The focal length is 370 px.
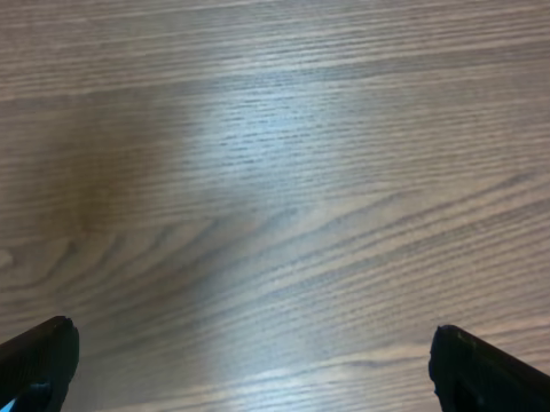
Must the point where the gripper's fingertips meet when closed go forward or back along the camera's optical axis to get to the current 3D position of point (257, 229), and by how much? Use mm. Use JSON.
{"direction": "forward", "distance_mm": 161}

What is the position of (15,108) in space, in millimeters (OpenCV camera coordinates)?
(-157, -59, 215)

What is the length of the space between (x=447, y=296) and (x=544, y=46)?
19.8 centimetres

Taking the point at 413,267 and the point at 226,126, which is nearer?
the point at 226,126

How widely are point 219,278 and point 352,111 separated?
147 millimetres

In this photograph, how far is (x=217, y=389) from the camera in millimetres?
268

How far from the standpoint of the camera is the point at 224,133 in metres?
0.243

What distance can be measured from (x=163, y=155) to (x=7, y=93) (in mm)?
98

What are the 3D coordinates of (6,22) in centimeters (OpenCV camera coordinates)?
(-15.7, -10.8, 20.8)

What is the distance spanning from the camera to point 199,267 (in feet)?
0.827

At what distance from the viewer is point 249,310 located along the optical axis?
26.4cm

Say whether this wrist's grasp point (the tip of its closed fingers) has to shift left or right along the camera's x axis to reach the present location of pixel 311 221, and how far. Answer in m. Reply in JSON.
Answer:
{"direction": "right", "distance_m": 0.031}

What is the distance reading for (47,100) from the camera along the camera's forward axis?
0.716ft

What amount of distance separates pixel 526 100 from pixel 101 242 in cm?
31.9

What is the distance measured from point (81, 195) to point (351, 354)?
8.82 inches

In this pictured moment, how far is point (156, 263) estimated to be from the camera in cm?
24.6

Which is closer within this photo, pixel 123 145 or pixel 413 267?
pixel 123 145

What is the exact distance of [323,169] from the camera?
0.852ft

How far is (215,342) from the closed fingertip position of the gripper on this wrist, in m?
0.183

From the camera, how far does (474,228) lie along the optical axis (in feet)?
0.954

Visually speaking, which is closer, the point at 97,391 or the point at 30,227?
the point at 30,227

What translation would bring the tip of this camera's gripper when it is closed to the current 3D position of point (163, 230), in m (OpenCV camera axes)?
(-0.069, -0.018, 0.149)

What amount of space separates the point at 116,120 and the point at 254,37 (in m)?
0.103

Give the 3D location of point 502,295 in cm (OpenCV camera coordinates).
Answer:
(18.2, 7.2, 30.5)

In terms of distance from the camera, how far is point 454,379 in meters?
0.087
